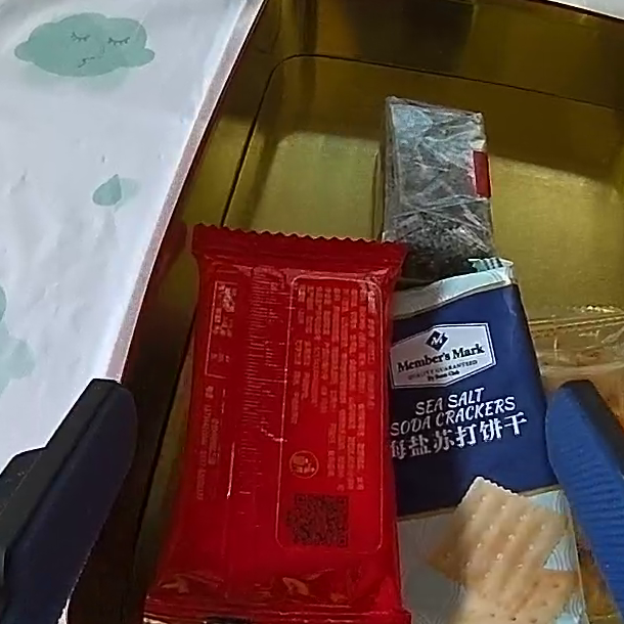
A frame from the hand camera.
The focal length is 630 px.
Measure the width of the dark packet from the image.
About 36 mm across.
